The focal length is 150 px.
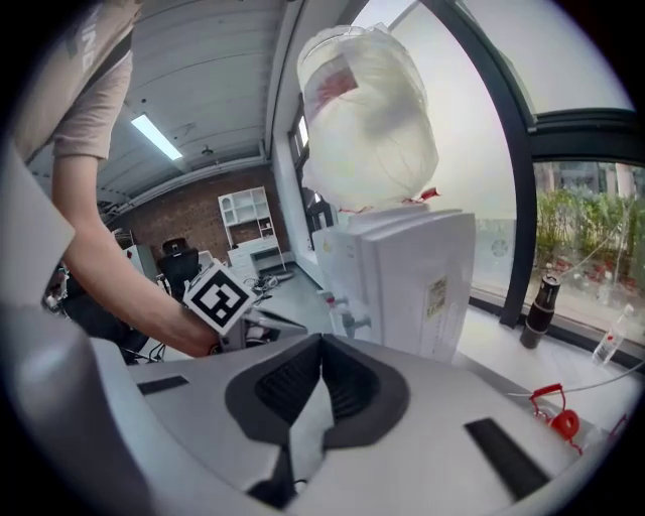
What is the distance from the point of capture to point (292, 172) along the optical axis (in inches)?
94.59

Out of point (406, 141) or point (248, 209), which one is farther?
point (248, 209)

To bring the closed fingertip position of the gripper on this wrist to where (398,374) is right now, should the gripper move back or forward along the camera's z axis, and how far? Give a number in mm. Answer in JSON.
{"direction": "back", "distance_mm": 51}

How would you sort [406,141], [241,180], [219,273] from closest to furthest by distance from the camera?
[219,273]
[406,141]
[241,180]

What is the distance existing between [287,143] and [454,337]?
315.4cm

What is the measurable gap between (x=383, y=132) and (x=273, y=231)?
336.0 cm

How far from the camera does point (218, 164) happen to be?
2.495 m

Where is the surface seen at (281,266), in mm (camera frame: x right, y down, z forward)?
(-997, 174, 3428)

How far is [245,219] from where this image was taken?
9.851 feet

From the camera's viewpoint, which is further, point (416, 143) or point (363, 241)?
point (416, 143)

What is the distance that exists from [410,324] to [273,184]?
3.711m

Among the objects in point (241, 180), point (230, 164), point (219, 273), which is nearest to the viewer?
point (219, 273)

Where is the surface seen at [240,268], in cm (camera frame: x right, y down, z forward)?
(-165.6, 18.7, 275.2)

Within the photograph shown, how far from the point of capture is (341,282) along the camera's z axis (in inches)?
11.48

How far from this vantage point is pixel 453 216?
0.198 meters

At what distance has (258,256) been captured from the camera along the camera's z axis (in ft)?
10.752

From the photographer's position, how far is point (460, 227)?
0.208 m

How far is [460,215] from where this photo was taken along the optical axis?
20.4 centimetres

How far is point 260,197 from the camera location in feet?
9.950

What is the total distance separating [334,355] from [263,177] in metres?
3.814

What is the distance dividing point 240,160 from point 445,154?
3.588 m

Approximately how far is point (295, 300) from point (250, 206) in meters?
2.346

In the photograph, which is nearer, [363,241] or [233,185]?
[363,241]

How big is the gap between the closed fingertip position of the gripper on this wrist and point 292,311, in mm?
1729

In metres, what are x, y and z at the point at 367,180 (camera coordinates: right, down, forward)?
(0.075, -0.139, 0.247)

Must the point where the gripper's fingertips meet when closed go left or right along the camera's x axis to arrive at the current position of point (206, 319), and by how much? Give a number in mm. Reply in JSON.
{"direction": "left", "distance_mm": 141}

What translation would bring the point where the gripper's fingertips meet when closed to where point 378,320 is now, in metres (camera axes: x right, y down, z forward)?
(0.080, 0.032, 0.087)
